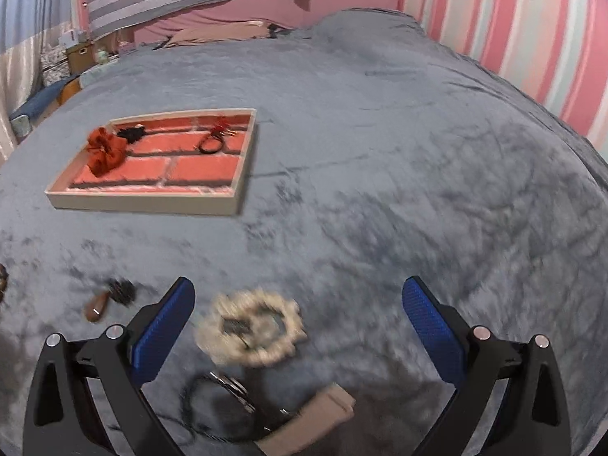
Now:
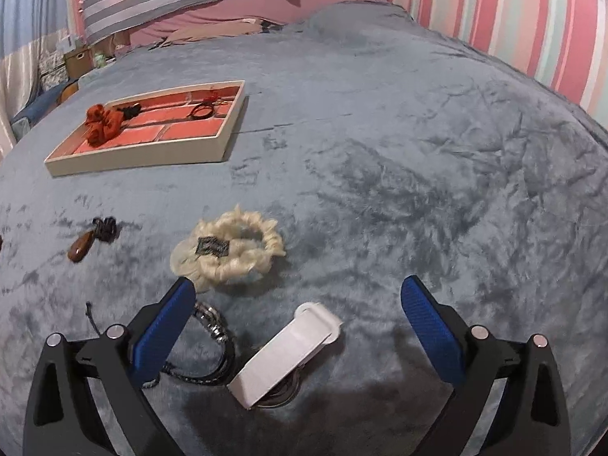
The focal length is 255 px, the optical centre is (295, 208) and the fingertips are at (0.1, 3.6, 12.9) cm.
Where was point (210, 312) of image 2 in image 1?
[239, 387]
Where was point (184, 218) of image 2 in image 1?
[202, 284]
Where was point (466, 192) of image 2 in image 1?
[472, 256]
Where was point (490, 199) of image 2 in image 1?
[493, 263]
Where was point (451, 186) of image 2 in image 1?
[459, 250]
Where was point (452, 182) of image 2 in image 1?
[460, 245]
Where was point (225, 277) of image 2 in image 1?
[254, 363]
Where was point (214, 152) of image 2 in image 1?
[228, 207]
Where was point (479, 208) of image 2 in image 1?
[482, 273]
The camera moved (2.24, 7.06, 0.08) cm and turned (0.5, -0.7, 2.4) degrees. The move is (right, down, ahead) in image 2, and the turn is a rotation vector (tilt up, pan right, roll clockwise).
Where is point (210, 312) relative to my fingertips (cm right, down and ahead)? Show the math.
In image 1: (239, 387)
Lens distortion: too large to triangulate
Estimated depth ~ 15.5 cm
Right of the camera ~ -5.7 cm
Down from the camera ~ 7.0 cm
From the fingertips = (right, down, depth) - fingertips = (-5.7, 7.0, 15.5) - (0.1, 3.6, 12.9) = (-5.8, 3.4, 2.6) cm
Between the fingers? no
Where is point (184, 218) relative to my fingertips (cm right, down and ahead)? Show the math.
In image 1: (202, 284)
Lens distortion: too large to triangulate
Estimated depth ~ 22.8 cm
Right of the camera ~ -10.7 cm
Down from the camera ~ 0.9 cm
From the fingertips = (right, down, depth) - fingertips = (-10.7, 0.9, 22.8) - (0.1, 3.6, 12.9) = (-10.8, -2.7, 9.9) cm
Between the fingers? no
